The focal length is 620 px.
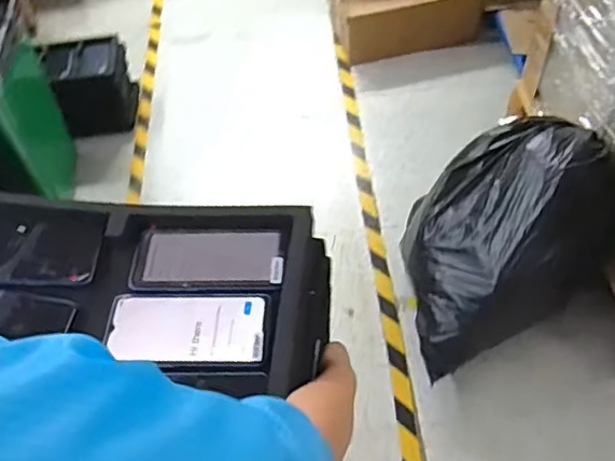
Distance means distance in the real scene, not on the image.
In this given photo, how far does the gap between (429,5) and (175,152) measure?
3.582 feet

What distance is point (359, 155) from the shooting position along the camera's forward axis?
6.724 feet

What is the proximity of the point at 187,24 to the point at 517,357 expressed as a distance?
1.853m

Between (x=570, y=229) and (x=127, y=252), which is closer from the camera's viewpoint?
(x=127, y=252)

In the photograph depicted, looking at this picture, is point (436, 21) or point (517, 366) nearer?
point (517, 366)

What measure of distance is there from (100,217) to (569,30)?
1.480 meters

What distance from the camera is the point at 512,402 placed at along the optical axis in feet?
5.099

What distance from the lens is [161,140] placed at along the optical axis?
2.161 m

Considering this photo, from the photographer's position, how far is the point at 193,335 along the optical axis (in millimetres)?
605

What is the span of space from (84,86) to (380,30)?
42.42 inches

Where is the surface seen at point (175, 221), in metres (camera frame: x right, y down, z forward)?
(-0.146, -0.010, 0.687)

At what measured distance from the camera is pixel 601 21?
4.945ft

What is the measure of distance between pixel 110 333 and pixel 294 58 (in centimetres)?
196.6

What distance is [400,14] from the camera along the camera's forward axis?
230.1 cm

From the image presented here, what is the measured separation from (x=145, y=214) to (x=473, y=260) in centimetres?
97.6

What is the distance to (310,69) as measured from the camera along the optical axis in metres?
2.368

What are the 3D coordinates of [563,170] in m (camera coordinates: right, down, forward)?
(0.599, -0.140, 1.431)

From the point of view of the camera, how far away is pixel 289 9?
2.579m

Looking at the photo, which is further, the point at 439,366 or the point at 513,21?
the point at 513,21

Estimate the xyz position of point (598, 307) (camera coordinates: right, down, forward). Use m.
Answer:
(0.739, 0.196, 1.555)

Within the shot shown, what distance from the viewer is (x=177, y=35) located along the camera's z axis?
8.312ft

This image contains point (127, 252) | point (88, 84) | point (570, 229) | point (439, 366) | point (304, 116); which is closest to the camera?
point (127, 252)

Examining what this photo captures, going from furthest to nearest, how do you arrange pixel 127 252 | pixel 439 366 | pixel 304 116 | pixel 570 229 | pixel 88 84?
pixel 304 116, pixel 88 84, pixel 570 229, pixel 439 366, pixel 127 252
